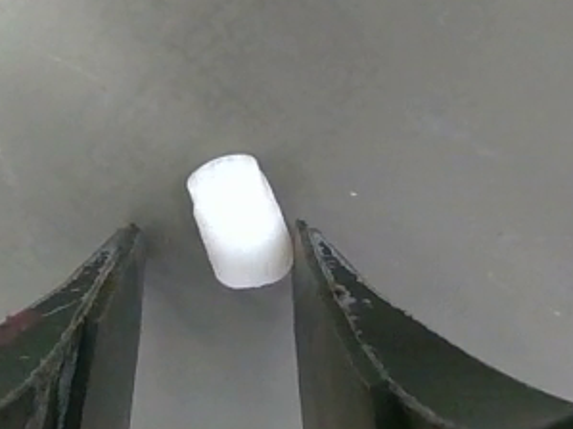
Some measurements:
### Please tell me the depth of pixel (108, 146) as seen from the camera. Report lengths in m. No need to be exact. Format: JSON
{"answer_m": 0.14}

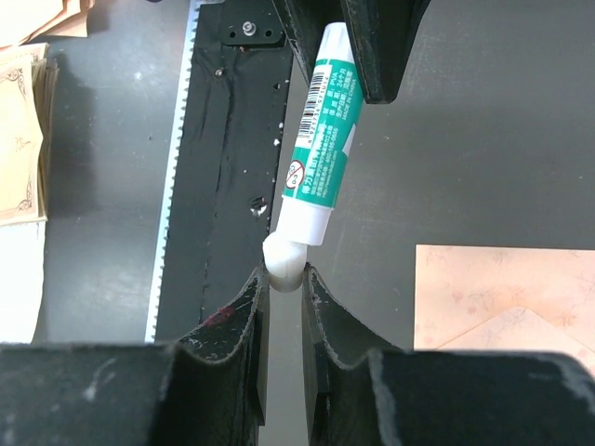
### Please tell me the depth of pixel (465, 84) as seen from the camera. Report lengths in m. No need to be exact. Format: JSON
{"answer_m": 0.31}

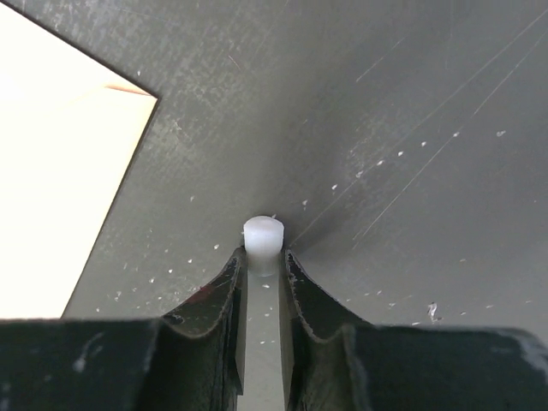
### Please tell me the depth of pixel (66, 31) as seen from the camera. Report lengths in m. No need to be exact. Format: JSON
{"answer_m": 0.11}

